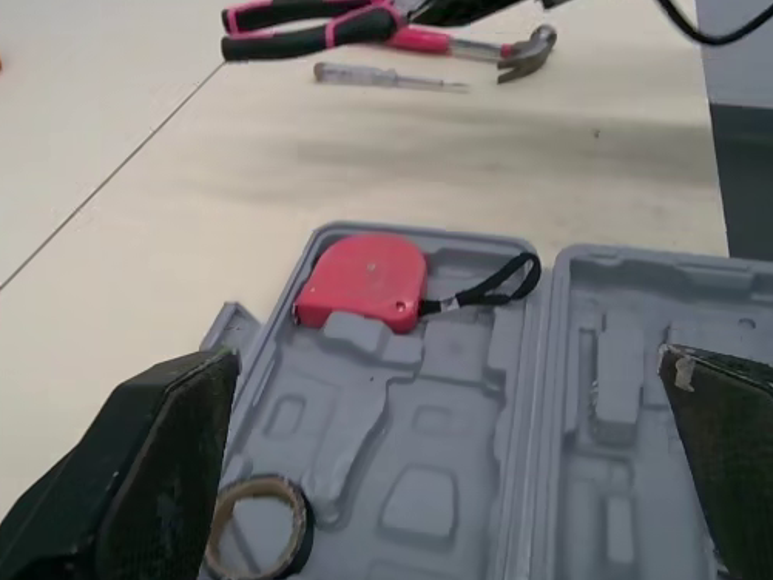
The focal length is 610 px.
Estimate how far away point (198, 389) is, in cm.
8.3
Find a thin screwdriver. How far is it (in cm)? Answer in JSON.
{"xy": [388, 76], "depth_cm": 47.6}
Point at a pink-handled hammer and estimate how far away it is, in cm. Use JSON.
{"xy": [528, 50], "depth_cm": 46.7}
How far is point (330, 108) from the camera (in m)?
0.458
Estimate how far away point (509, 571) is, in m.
0.205
